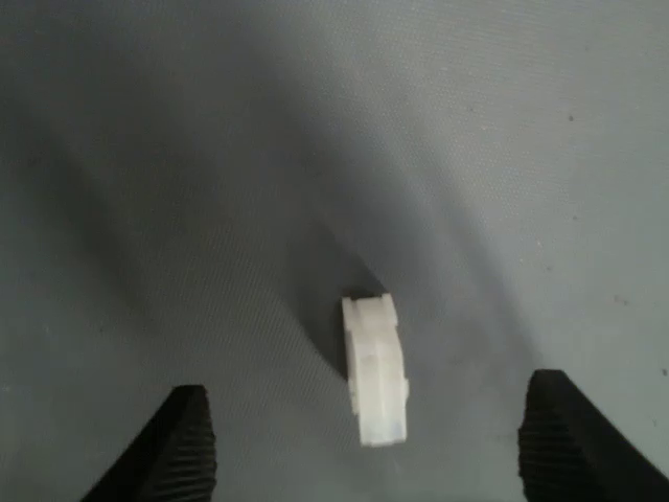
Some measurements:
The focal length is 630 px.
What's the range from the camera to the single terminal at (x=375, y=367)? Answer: As far as I can tell, the single terminal at (x=375, y=367) is 13.1 cm from the camera.
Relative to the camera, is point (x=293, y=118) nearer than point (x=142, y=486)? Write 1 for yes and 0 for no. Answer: 0
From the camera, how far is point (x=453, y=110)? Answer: Relative to the camera, point (x=453, y=110) sits at a depth of 13.5 cm.
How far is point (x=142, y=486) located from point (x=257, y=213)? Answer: A string stretched from point (x=142, y=486) to point (x=257, y=213) would measure 6.7 cm.
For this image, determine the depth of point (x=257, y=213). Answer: The distance from the camera to point (x=257, y=213) comes out to 14.1 cm.
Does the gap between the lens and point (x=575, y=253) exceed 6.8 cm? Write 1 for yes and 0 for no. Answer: 1
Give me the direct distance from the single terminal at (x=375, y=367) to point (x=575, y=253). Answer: The real-world distance between the single terminal at (x=375, y=367) and point (x=575, y=253) is approximately 5.5 cm.
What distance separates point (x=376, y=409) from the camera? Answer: From the lens, point (x=376, y=409) is about 13.4 cm away.
